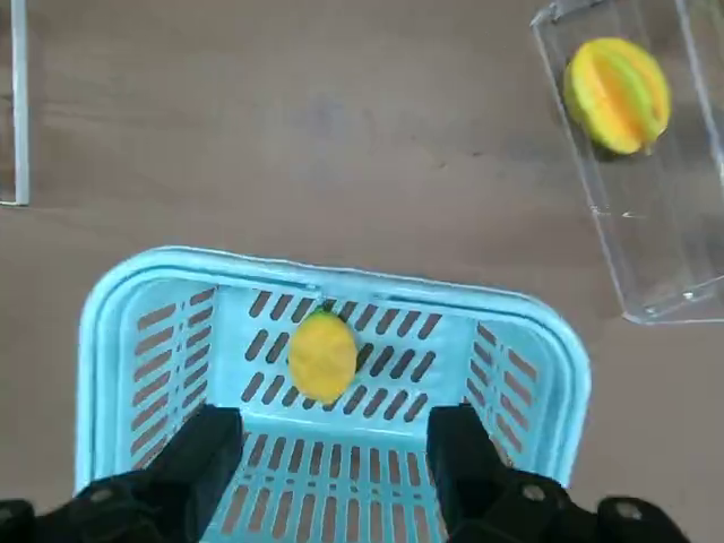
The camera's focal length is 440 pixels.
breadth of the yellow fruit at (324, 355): 62 mm.
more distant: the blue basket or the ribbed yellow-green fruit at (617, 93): The ribbed yellow-green fruit.
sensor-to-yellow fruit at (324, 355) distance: 399 mm.
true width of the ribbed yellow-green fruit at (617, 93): 100 mm.
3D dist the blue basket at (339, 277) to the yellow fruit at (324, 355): 153 mm.
